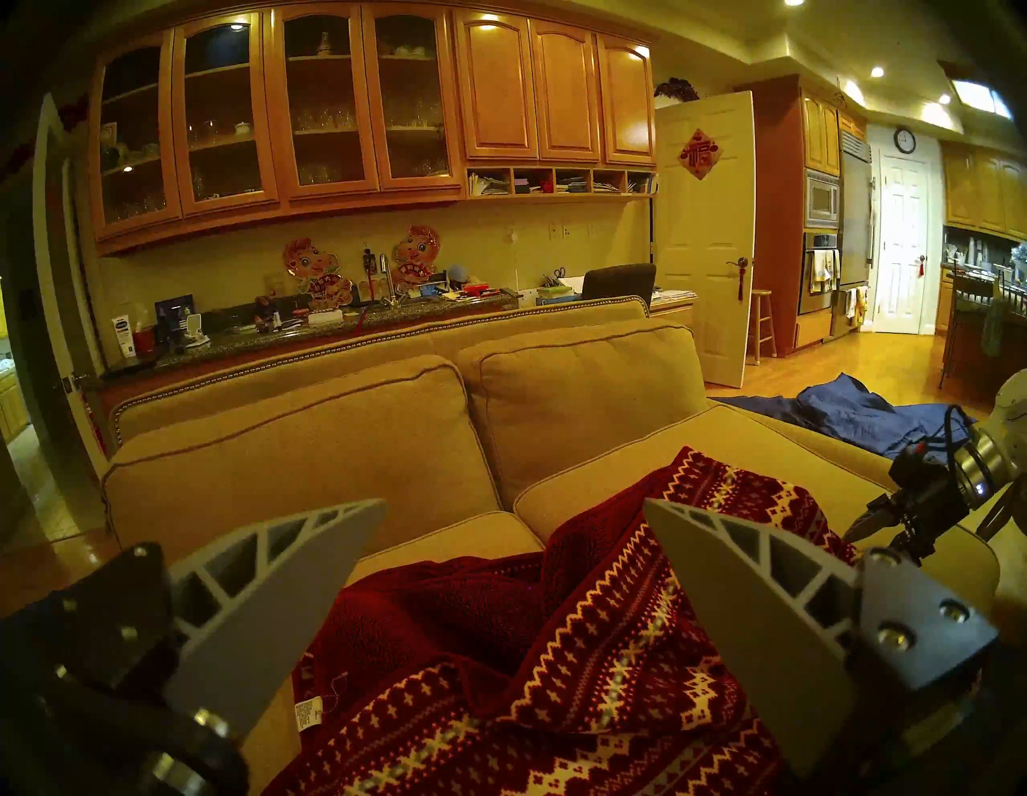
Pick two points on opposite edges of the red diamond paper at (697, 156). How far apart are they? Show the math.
Physical size ~ 25.5 cm
Edges: (687, 169), (712, 139)
Apparent size = sqrt((712 - 687)**2 + (169 - 139)**2) = 39 px
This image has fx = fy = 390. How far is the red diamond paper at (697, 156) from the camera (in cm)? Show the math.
Distance = focal length * physical size / apparent size = 390 * 25.5 / 39 = 255.0 cm
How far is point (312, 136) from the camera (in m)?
1.528
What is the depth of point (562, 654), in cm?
31.7
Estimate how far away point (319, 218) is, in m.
1.846
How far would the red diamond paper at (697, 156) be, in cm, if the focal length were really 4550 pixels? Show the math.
Distance = focal length * physical size / apparent size = 4550 * 25.5 / 39 = 2975.0 cm
